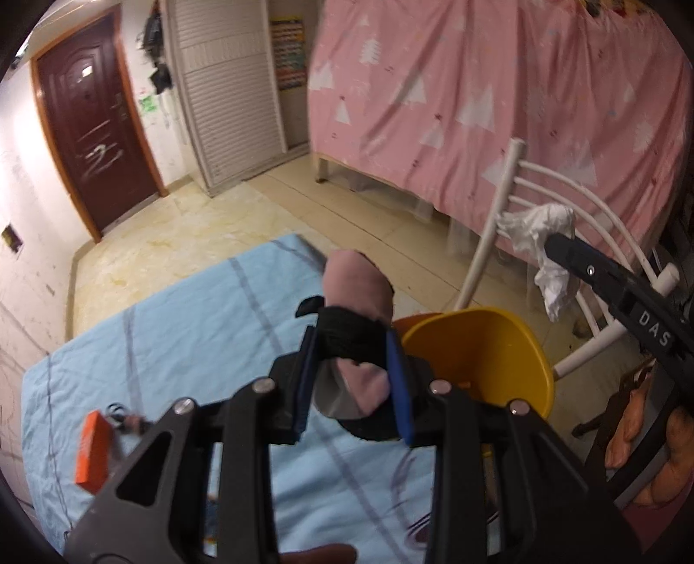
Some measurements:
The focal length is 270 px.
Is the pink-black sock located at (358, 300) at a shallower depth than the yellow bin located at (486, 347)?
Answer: yes
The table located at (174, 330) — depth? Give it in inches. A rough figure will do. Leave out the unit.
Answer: 9
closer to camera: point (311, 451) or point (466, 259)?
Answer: point (311, 451)
